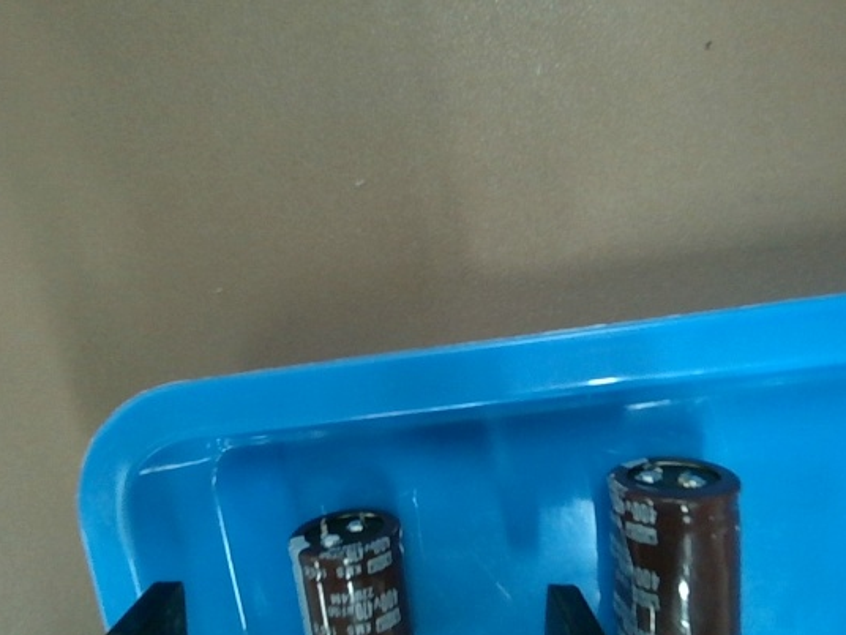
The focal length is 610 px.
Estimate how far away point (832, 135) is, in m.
0.143
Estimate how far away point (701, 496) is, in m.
0.138
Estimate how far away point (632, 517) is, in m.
0.143
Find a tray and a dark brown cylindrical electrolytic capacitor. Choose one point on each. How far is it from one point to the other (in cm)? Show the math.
Tray: pixel (488, 443), depth ≈ 16.8 cm
Dark brown cylindrical electrolytic capacitor: pixel (348, 552), depth ≈ 15.3 cm
Difference across the image ≈ 4.5 cm
Depth difference = 16.8 - 15.3 = 1.5 cm
Straight-line distance = sqrt(difference across the image^2 + depth difference^2) = sqrt(4.5^2 + 1.5^2) = 4.7 cm
